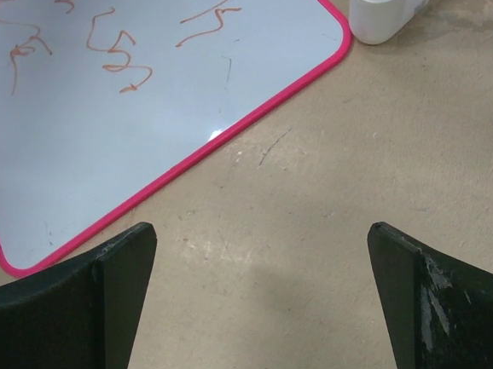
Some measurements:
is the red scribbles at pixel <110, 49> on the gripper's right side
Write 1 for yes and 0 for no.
0
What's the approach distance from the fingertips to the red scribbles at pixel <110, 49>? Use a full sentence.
The remaining forward travel before the fingers are even with the red scribbles at pixel <110, 49> is 20.3 cm.
